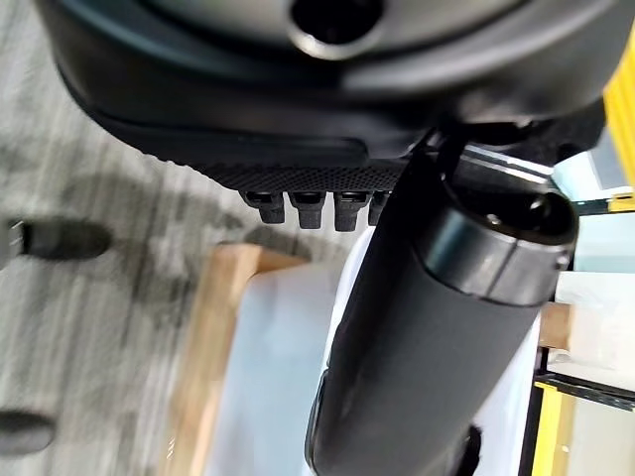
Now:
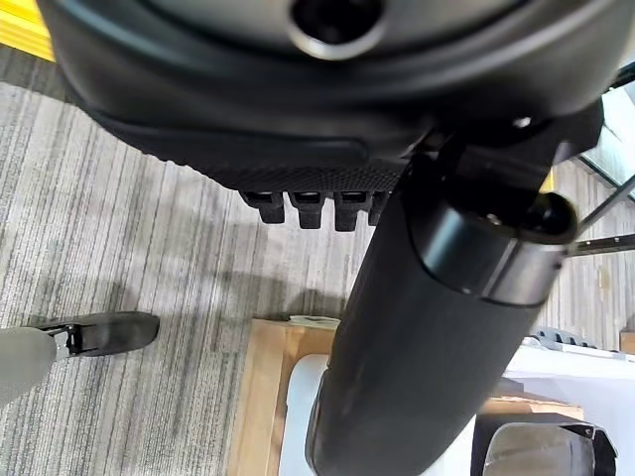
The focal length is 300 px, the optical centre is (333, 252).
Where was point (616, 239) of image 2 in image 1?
hidden
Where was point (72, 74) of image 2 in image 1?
on the gripper
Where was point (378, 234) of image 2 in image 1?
on the gripper
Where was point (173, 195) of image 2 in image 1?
hidden
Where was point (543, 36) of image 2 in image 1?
on the gripper
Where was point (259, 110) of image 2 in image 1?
on the gripper
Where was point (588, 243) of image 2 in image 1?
hidden
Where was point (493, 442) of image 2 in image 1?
hidden
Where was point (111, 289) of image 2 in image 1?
[60, 197]
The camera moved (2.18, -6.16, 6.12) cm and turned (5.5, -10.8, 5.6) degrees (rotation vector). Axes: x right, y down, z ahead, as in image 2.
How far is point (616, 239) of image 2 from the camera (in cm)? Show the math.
In image 1: hidden, so can't triangulate
Depth ≈ 71.4 cm
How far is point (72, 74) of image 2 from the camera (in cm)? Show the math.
In image 1: it moves with the camera, so can't triangulate
Depth ≈ 4.8 cm
